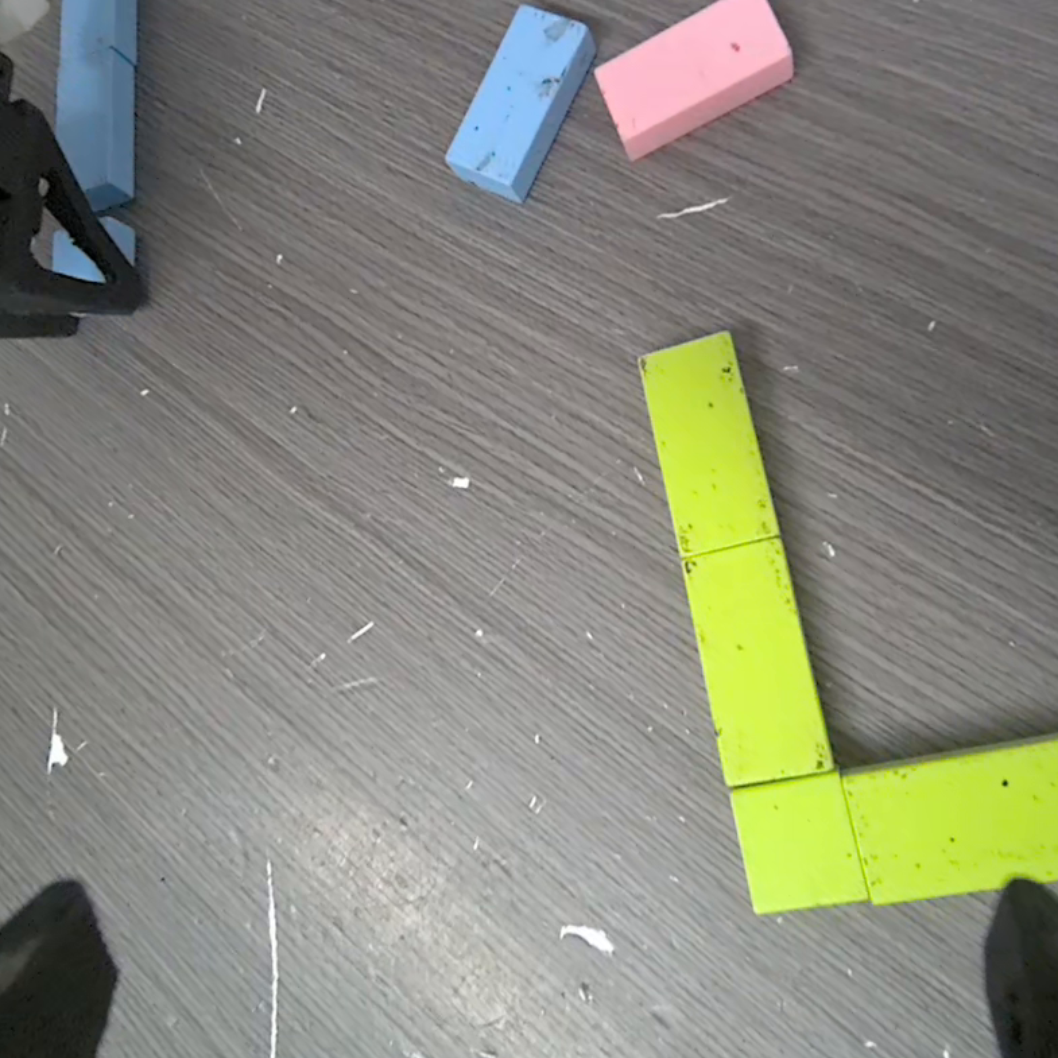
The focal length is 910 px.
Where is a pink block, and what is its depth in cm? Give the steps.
Location: (694, 68)
Opposite edges: (610, 114), (780, 26)
Size in pixels = sqrt((780 - 610)^2 + (114 - 26)^2) = 191 px
Real size ≈ 6.1 cm
Distance = focal length * real size / size in pixels = 910 * 6.1 / 191 = 29.1 cm
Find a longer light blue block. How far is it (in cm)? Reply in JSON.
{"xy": [95, 68], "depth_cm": 38.5}
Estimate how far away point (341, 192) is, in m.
0.354
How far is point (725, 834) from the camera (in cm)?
26.0
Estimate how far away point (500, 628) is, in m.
0.295
